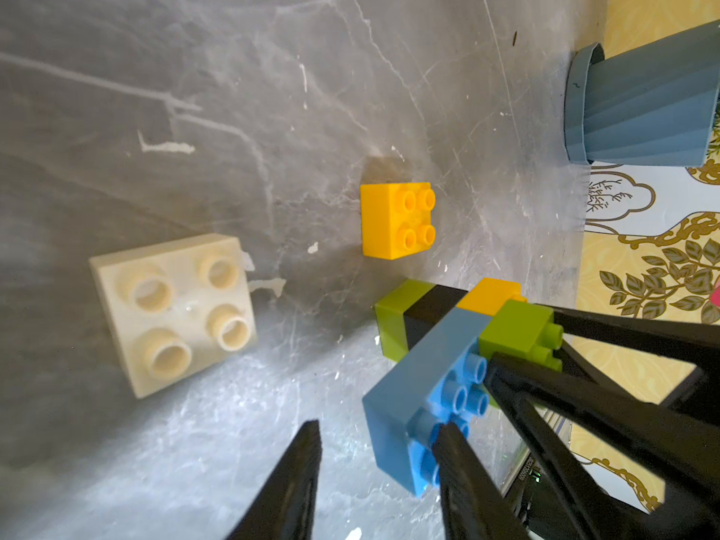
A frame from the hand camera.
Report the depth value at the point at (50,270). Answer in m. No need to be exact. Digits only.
0.08
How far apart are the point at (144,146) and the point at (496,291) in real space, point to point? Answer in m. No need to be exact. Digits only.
0.15
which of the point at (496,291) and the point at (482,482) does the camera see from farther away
point at (496,291)
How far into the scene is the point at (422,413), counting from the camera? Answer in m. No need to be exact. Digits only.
0.10
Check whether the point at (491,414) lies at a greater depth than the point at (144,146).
Yes
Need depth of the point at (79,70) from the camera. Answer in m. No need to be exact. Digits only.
0.08
